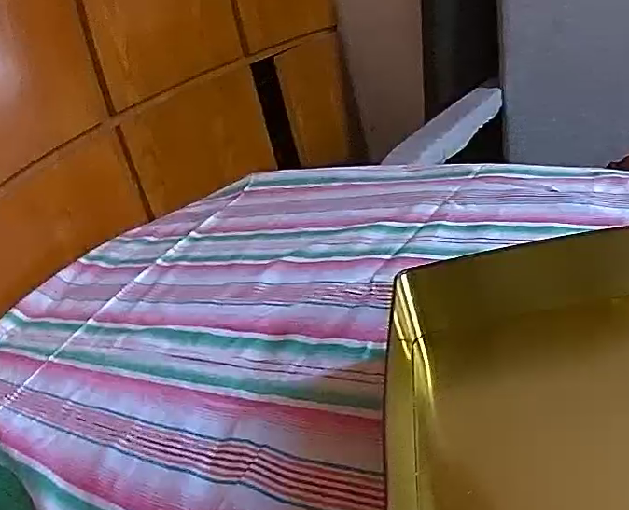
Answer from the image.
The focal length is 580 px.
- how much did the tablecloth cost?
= Can't tell from a photo.
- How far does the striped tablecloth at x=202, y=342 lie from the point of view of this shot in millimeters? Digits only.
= 467
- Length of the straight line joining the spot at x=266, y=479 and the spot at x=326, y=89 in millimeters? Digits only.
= 1232
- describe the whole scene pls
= A table with a striped cloth in pink, green and white fills much of the view, and a shiny gold-coloured open container sits at the lower right. Orange-brown wooden panels that look like cabinet doors are at the upper left. Behind the table there's a grey surface and a pale, rough-edged strip next to a dark gap.
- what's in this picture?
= A table covered with a pink, green and white striped cloth, with part of a shiny gold-coloured container on it and wooden panels behind.
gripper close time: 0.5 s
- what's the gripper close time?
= The gripper close time is 0.5 s.
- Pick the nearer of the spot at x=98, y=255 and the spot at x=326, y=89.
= spot at x=98, y=255
